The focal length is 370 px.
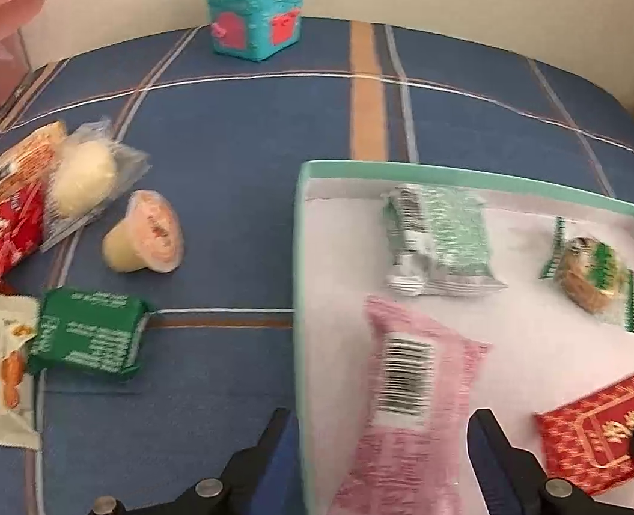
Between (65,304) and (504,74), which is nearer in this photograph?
(65,304)

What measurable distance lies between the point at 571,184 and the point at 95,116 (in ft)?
1.39

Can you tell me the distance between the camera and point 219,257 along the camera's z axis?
20.6cm

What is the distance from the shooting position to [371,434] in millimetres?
128

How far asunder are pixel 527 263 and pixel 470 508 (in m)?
0.15

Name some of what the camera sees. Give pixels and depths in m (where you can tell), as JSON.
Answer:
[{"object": "box", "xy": [302, 247]}, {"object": "white packet", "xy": [4, 373]}, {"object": "round golden pastry", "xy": [593, 271], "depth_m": 0.186}, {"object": "crinkled pink foil packet", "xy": [413, 415], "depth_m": 0.126}, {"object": "worktop", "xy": [238, 151], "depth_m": 0.251}, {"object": "pale green foil packet", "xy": [440, 241], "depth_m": 0.182}]

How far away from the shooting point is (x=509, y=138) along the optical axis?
0.917 feet

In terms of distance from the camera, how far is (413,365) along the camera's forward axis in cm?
13.8

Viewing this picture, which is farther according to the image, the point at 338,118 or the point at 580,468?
the point at 338,118

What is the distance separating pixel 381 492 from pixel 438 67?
38.1 cm

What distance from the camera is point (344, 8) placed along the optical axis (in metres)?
0.38

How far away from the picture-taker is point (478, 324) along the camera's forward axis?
185mm

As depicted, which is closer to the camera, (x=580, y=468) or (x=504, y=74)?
(x=580, y=468)

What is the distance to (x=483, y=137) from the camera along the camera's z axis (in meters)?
0.28

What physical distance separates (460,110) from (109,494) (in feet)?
1.22

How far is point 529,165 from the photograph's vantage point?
26.3 cm

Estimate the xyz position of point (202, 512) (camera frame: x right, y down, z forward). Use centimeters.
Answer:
(-2.7, 5.2, 6.3)

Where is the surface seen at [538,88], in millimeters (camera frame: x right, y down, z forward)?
(248, -217, 351)
